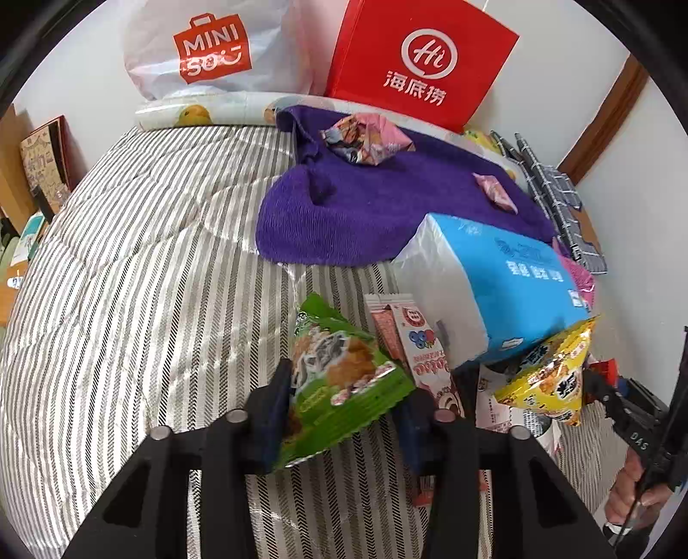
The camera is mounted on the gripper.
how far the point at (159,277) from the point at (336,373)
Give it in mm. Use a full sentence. Between the point at (159,277) and the point at (336,373), the distance is 125 mm.
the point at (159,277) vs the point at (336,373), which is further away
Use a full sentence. Of the point at (159,277) and the point at (336,373), the more distant from the viewpoint is the point at (159,277).
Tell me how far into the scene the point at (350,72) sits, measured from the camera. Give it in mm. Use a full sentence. Along the camera's viewing axis, the point at (350,72) is 262 mm out.
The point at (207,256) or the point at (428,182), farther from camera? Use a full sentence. Depth comparison of the point at (207,256) and the point at (428,182): the farther is the point at (428,182).
